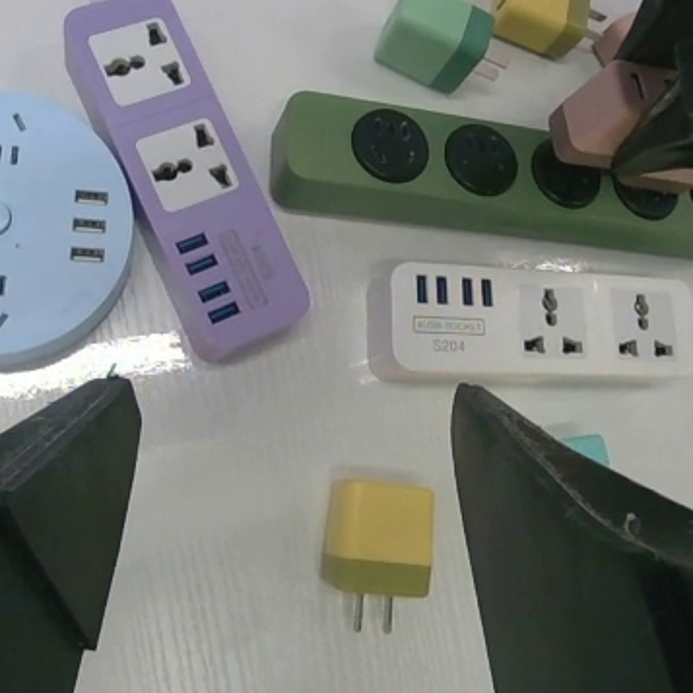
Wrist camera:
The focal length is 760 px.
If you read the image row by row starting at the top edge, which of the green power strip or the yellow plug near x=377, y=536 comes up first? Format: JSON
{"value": "the green power strip"}
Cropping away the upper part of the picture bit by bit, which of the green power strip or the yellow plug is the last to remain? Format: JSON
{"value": "the yellow plug"}
